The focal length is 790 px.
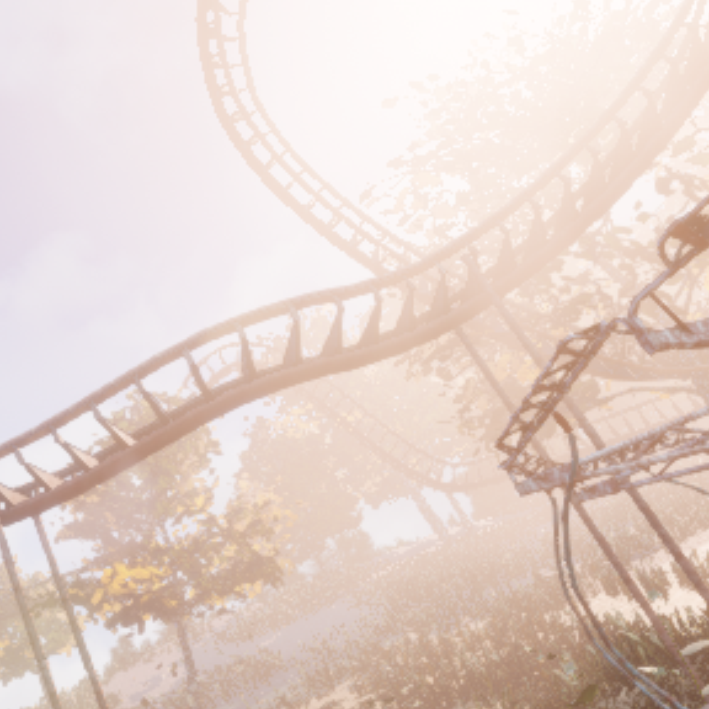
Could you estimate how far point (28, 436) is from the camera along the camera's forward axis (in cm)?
1368

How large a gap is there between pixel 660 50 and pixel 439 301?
6890mm

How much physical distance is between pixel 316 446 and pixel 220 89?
173ft

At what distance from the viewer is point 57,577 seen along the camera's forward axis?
1487 centimetres

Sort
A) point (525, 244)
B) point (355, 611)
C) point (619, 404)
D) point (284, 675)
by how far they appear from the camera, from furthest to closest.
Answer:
point (619, 404) > point (355, 611) > point (284, 675) > point (525, 244)

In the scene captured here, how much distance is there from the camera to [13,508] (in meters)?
14.3

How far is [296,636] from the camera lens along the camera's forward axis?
53342 mm

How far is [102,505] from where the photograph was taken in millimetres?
33368

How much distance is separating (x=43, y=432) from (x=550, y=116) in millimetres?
21718

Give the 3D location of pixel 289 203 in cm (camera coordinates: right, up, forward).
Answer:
(-227, 463, 2496)

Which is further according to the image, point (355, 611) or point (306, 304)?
point (355, 611)

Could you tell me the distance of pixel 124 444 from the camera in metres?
14.2

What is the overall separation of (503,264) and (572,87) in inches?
486

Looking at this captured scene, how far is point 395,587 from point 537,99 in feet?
111

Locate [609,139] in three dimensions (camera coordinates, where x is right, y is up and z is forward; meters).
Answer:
(8.80, 7.77, 32.43)

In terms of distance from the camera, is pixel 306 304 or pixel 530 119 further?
pixel 530 119

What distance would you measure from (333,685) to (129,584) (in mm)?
11912

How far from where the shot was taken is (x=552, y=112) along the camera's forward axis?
1153 inches

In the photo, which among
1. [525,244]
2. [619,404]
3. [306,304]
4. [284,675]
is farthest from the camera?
[619,404]

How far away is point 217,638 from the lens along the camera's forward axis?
203ft

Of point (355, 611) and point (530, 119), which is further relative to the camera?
point (355, 611)

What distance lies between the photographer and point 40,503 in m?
14.2

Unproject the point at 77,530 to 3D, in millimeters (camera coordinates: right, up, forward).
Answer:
(-12451, -7926, 33020)
